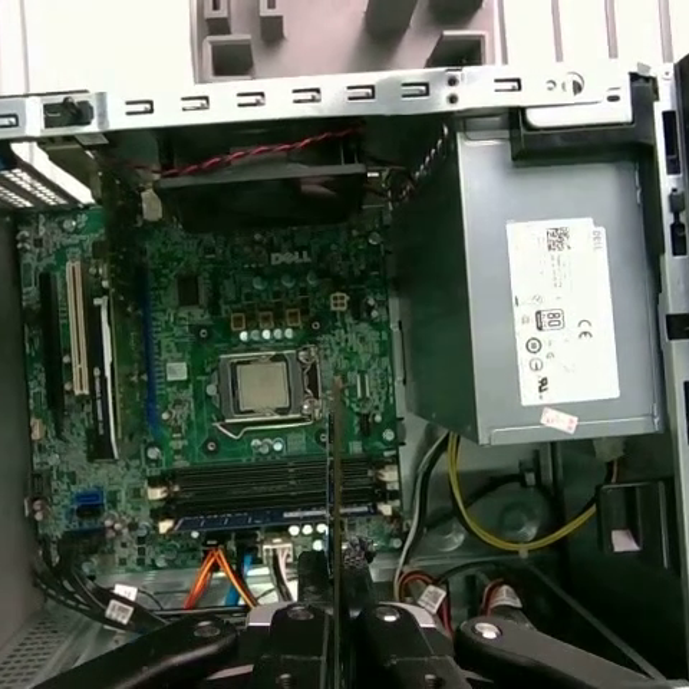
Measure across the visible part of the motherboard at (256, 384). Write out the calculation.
Real size ≈ 24.3 cm
Opposite edges: (28, 394), (394, 378)
Size in pixels = √((394 − 28)² + (394 − 378)²) = 366 px
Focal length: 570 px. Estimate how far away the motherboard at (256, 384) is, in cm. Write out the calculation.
Depth = focal length × real size ÷ size in pixels = 570 × 24.3 ÷ 366 = 37.8 cm
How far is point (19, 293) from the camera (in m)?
0.376
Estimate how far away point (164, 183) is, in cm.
23.6
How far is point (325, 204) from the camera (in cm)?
30.4
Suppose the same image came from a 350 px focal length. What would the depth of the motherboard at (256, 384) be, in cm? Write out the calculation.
Depth = focal length × real size ÷ size in pixels = 350 × 24.3 ÷ 366 = 23.2 cm
